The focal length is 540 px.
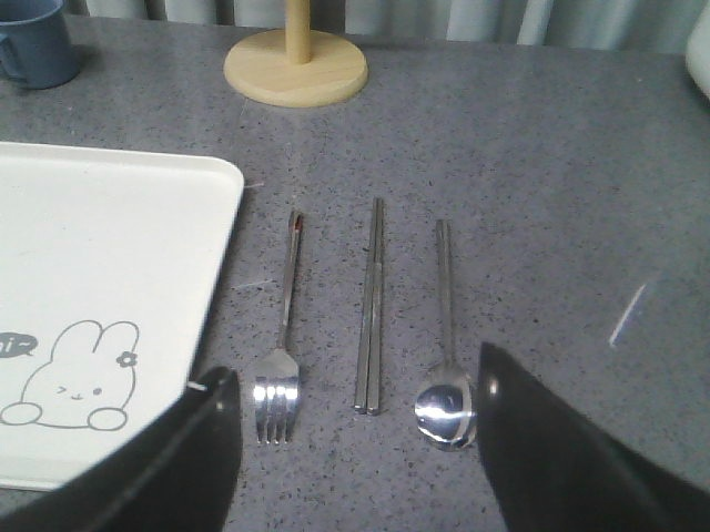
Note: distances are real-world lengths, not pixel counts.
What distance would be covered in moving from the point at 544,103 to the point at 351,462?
42.6cm

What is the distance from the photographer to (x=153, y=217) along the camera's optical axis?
40.9 cm

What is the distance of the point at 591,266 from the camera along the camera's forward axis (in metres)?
0.399

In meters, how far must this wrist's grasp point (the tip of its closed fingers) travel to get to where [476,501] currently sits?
0.197

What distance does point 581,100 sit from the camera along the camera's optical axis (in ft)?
1.862

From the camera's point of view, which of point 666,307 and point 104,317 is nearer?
point 104,317

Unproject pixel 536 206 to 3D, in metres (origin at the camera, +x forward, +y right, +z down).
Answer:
(0.444, 0.150, -0.038)

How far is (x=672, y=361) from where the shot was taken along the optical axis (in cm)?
34.4

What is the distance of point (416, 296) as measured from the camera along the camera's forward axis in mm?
371

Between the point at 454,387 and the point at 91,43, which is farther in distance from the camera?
the point at 91,43

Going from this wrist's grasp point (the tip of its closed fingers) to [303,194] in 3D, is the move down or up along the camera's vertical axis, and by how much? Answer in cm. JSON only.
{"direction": "up", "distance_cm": 7.9}

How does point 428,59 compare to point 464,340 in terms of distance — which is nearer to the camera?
point 464,340

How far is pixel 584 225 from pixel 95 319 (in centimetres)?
35.8

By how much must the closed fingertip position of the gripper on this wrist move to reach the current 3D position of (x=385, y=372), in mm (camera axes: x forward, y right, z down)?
(212, 18, 40)

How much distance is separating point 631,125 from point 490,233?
23.1 cm

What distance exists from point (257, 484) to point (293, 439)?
0.095ft

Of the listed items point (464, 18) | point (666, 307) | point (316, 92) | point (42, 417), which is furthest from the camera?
point (464, 18)

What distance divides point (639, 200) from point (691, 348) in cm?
14.9

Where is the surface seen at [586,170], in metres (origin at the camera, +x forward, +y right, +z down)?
(0.483, 0.206, -0.073)

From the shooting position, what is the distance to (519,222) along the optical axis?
43.0 cm

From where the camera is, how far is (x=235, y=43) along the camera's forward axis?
619 mm

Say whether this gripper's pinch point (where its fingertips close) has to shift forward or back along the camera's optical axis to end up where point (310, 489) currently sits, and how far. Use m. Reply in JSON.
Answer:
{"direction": "forward", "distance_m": 0.162}

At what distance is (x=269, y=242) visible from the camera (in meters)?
0.401

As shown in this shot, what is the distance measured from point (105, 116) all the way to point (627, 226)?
45.8 cm

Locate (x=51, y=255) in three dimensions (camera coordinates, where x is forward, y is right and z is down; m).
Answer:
(0.379, -0.206, 0.002)

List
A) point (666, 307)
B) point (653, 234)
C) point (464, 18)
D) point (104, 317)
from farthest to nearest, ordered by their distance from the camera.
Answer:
1. point (464, 18)
2. point (653, 234)
3. point (666, 307)
4. point (104, 317)

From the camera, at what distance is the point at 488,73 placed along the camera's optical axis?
1.963 feet
